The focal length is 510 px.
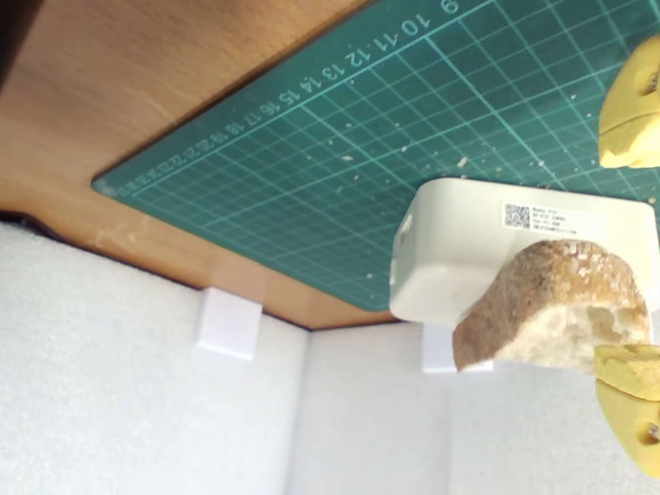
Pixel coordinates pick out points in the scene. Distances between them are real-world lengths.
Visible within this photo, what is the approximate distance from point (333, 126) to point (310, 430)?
43.4cm

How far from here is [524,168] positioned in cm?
27.6

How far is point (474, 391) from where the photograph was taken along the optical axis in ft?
1.59

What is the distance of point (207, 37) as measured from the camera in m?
0.22

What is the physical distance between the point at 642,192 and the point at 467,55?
0.470ft

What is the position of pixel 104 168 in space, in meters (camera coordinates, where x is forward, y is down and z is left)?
(0.343, -0.053, 0.151)

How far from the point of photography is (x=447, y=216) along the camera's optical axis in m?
0.28

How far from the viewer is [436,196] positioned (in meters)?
0.29

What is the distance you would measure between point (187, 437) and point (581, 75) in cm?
46.0

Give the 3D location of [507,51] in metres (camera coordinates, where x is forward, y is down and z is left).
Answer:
(0.205, -0.077, -0.070)

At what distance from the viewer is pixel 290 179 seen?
1.051 feet

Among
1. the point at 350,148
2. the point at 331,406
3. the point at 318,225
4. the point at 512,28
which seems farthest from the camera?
the point at 331,406

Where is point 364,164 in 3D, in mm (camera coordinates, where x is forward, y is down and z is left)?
(294, -48, -20)

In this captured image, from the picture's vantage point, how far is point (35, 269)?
436mm

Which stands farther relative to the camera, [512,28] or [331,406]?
[331,406]

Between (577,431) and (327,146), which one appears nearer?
(327,146)

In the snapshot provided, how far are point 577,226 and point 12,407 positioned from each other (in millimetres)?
428

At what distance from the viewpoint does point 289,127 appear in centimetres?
27.0

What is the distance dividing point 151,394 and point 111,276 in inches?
4.70

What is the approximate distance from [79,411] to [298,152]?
0.31 meters

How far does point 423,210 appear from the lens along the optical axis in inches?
11.59

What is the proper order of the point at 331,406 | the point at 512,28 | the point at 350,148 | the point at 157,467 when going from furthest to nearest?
the point at 331,406 → the point at 157,467 → the point at 350,148 → the point at 512,28

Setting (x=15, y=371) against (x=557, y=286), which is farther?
(x=15, y=371)
